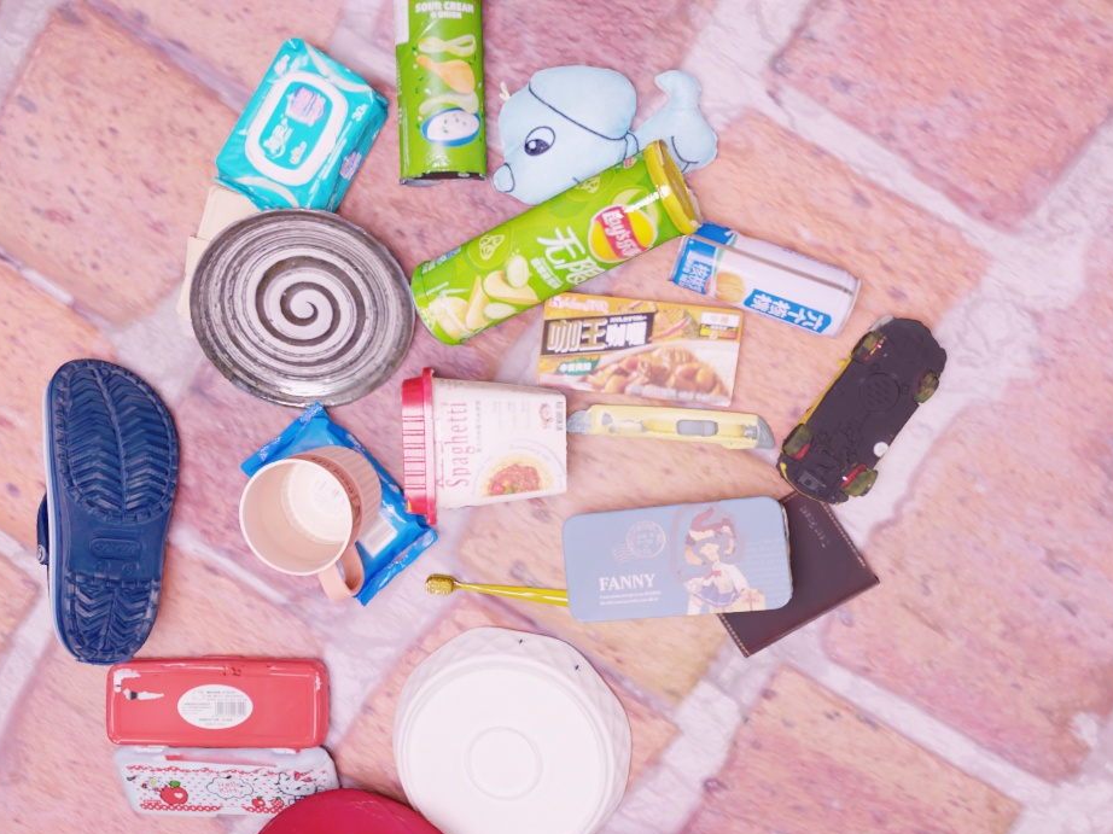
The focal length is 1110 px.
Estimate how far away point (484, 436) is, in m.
0.804
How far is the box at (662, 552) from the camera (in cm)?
85.9
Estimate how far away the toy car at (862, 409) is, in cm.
84.1
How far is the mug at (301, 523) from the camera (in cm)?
83.3
